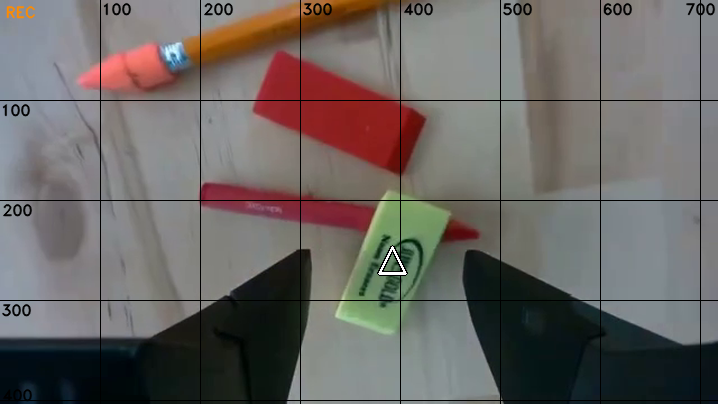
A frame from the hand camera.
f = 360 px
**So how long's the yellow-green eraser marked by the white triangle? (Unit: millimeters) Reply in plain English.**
I'd guess 44 millimetres.

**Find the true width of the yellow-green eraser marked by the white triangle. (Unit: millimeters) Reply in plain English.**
That'd be about 20 millimetres.

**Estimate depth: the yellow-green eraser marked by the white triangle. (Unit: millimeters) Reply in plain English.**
Approximately 109 millimetres.

